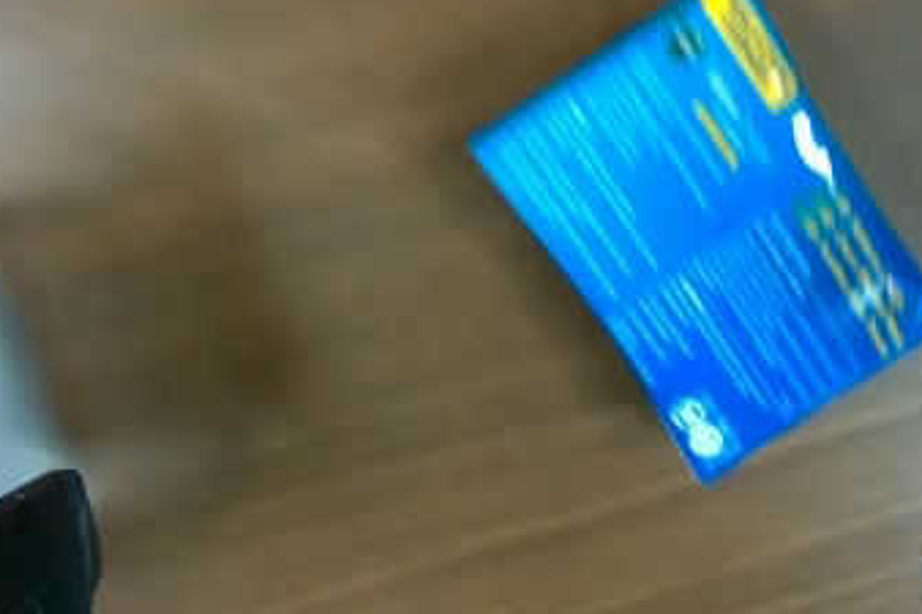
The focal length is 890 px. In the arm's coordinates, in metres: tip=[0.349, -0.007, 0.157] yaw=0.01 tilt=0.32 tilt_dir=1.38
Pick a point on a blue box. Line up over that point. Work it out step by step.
Blue box: pixel (672, 170)
Going straight down, the gripper lands at: (506, 250)
Error right in the image: about 0.041 m
Error up in the image: about 0.026 m
Image right, in the arm's axes = (cos(yaw), sin(yaw)) = (cos(0.01), sin(0.01)) = (1.000, 0.010)
Image up, in the arm's axes = (-sin(yaw), cos(yaw)) = (-0.010, 1.000)
Move = error right * image right + error up * image up = 0.041 * (1.000, 0.010) + 0.026 * (-0.010, 1.000) = (0.041, 0.026) m
Goal = tip + move = (0.349, -0.007) + (0.041, 0.026) = (0.390, 0.019) m
Length of the move = sqrt(0.041^2 + 0.026^2) = 0.049 m
Lined up before moving (within 0.02 m)? 0.049 >= 0.02, so no
